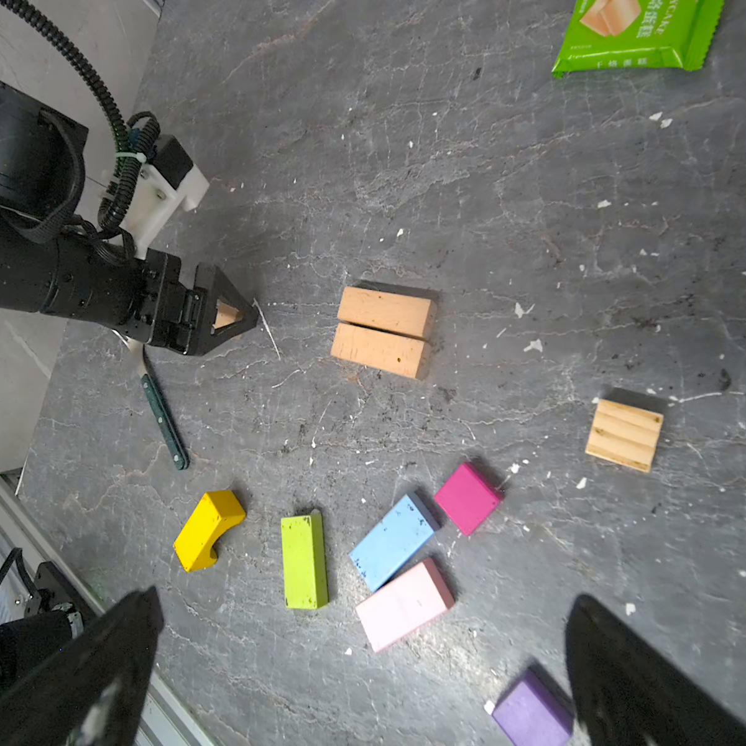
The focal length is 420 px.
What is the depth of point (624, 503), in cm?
22.6
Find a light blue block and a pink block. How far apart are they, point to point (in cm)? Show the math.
Light blue block: at (405, 526), depth ≈ 27.1 cm
Pink block: at (413, 599), depth ≈ 26.0 cm
Offset across the image ≈ 3.9 cm
Depth offset = 27.1 − 26.0 = 1.1 cm
Total distance = √(offset across the image² + depth offset²) = √(3.9² + 1.1²) = 4.1 cm
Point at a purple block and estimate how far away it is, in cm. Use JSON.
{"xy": [533, 718], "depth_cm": 21.8}
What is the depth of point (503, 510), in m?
0.256
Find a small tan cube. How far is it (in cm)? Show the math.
Pixel: (625, 431)
Opposite edges: (617, 463), (631, 407)
Size in pixels = √((631 − 617)² + (463 − 407)²) = 58 px
Physical size ≈ 2.9 cm
Distance = focal length × physical size ÷ size in pixels = 420 × 2.9 ÷ 58 = 21.0 cm
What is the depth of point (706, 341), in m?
0.219
